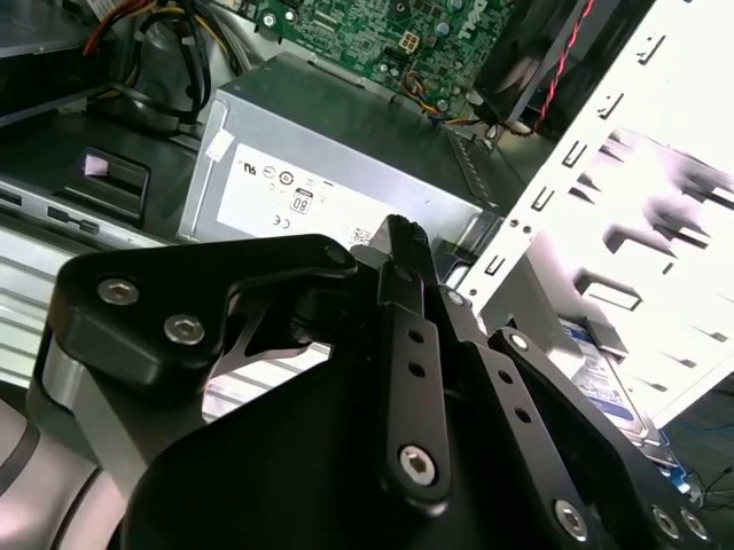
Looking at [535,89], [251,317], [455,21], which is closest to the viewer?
[251,317]

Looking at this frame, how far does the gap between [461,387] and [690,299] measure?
0.44 meters

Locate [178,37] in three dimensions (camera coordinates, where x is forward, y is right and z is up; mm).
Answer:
(308, -129, 161)

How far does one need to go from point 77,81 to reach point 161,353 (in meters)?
0.30

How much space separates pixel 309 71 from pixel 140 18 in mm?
115

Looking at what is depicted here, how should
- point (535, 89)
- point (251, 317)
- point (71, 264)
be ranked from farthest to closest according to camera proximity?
point (535, 89) > point (251, 317) > point (71, 264)

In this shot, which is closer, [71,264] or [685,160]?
[71,264]

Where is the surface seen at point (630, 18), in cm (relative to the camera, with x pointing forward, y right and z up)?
(16.7, 9.8, 9.5)

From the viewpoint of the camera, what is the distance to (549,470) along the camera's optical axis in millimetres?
72

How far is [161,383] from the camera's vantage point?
70mm

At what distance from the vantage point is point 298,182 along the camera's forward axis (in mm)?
212

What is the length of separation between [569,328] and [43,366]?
418 millimetres

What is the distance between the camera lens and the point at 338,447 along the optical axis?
71 mm

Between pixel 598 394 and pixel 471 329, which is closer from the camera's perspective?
pixel 471 329

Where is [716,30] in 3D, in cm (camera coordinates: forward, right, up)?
(30.8, 24.0, 16.6)

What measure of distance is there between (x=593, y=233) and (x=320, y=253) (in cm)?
34.2

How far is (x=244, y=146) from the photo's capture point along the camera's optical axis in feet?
0.67

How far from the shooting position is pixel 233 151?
205 millimetres

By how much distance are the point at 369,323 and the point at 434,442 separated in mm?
43

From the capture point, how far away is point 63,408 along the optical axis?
81mm

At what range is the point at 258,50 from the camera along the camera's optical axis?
12.52 inches

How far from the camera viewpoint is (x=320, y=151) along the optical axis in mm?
204

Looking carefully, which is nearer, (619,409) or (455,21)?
(455,21)
